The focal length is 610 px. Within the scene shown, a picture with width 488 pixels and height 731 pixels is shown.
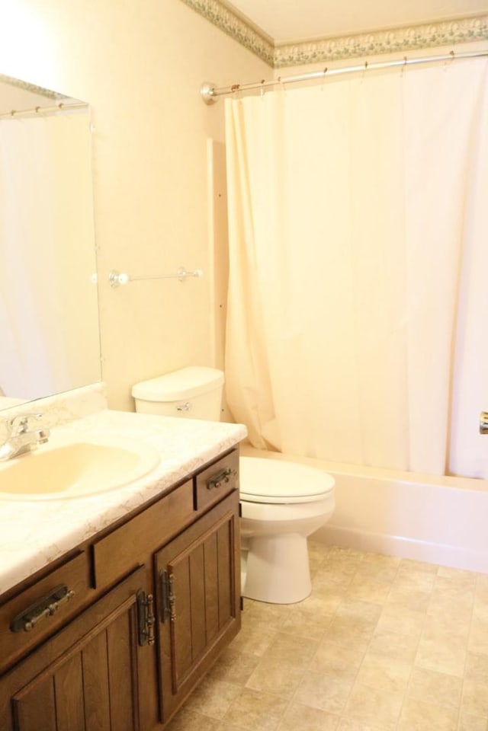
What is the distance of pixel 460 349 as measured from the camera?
2430mm

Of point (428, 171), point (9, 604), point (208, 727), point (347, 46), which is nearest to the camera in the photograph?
point (9, 604)

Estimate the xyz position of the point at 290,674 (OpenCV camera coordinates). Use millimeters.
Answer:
(143, 940, 1840)

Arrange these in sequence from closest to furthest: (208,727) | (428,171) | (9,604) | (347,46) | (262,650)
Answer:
1. (9,604)
2. (208,727)
3. (262,650)
4. (428,171)
5. (347,46)

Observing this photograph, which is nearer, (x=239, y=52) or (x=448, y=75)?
(x=448, y=75)

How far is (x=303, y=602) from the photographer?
7.30 ft

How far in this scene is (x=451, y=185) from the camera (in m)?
2.30

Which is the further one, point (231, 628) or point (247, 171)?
point (247, 171)

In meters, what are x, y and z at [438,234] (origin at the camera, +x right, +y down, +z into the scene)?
(0.75, -0.51, 2.35)

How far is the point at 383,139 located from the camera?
2.37m

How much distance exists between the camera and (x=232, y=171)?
103 inches

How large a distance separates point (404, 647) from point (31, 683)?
1326mm

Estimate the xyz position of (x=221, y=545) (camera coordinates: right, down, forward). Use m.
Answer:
(-0.06, 0.51, 1.70)

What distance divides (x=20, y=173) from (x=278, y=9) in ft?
5.24

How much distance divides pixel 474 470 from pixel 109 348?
1.58 m

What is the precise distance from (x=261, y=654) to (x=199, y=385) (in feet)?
3.00

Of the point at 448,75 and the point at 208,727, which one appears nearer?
the point at 208,727

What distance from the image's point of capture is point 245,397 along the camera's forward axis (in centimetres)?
284

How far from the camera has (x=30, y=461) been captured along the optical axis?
1.49m

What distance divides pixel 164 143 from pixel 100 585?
1.65 metres

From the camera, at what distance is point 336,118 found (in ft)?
8.02

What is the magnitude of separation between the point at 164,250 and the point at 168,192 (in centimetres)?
23

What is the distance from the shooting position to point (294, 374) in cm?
270
